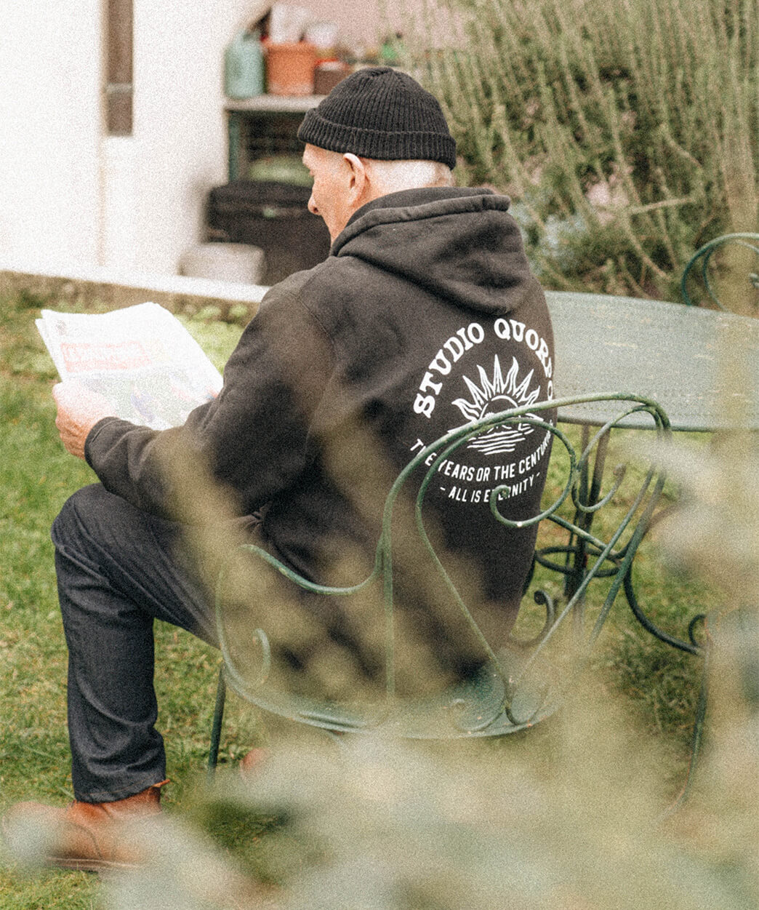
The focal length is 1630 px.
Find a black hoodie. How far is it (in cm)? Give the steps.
Position in the image: (373, 391)
Opposite edges: (169, 515), (536, 282)
Apparent size = sqrt((536 - 169)^2 + (515 - 282)^2) = 435 px
Physical size ≈ 54.5 cm
Depth = focal length * physical size / apparent size = 1630 * 54.5 / 435 = 204.2 cm
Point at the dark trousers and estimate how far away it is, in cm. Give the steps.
Position in the image: (117, 634)
Opposite edges: (115, 798), (120, 497)
Apparent size = sqrt((120 - 115)^2 + (798 - 497)^2) = 301 px
Physical size ≈ 43.3 cm
Depth = focal length * physical size / apparent size = 1630 * 43.3 / 301 = 234.5 cm
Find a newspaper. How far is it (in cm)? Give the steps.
Position in the image: (134, 361)
Opposite edges: (35, 321), (215, 394)
Apparent size = sqrt((215 - 35)^2 + (394 - 321)^2) = 194 px
Physical size ≈ 28.2 cm
Depth = focal length * physical size / apparent size = 1630 * 28.2 / 194 = 236.9 cm
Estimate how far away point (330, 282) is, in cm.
199.6
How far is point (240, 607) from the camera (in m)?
2.213
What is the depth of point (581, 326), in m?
2.969
